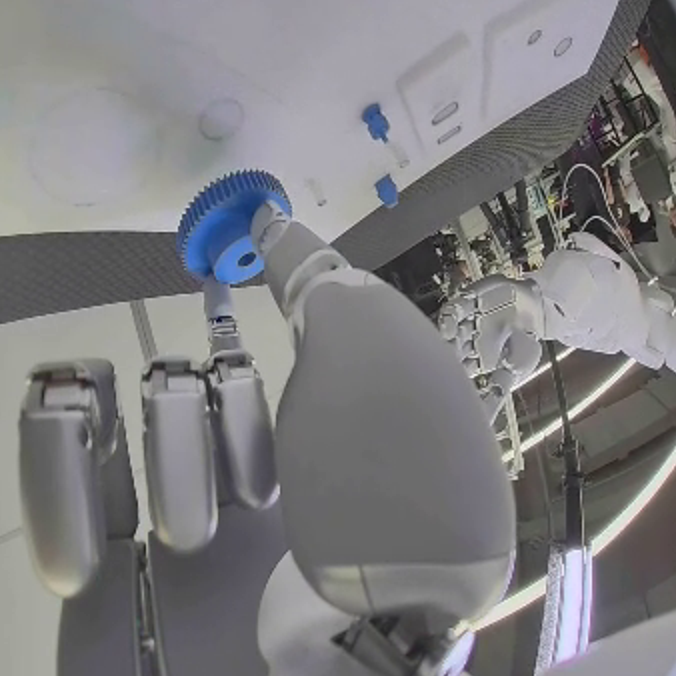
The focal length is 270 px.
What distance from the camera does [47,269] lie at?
111 millimetres

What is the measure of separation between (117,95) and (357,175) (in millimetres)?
203

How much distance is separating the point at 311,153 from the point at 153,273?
167mm

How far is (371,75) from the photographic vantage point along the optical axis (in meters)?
0.13

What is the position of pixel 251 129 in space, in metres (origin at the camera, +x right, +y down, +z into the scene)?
(-0.045, -0.095, 0.128)

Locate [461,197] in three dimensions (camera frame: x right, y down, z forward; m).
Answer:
(0.233, -0.204, 0.456)

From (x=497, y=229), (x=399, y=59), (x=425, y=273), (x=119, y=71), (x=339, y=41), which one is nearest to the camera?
(x=119, y=71)

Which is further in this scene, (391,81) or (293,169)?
(293,169)

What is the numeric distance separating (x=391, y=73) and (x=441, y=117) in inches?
2.85

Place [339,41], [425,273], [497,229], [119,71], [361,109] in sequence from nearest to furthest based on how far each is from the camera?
[119,71] → [339,41] → [361,109] → [497,229] → [425,273]

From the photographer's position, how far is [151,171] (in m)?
0.11

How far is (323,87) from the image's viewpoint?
0.412 ft

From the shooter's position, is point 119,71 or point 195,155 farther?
point 195,155

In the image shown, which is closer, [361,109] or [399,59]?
[399,59]

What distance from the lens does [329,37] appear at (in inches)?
3.85

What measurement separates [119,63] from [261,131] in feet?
0.28

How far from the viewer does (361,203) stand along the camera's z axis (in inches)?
11.70

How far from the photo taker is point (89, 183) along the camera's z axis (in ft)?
0.29

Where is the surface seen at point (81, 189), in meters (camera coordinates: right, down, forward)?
(-0.128, -0.063, 0.088)

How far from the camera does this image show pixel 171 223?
0.529 feet

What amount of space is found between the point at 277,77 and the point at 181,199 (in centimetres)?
8.9

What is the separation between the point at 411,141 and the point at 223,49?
181 millimetres

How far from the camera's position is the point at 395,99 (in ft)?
0.52
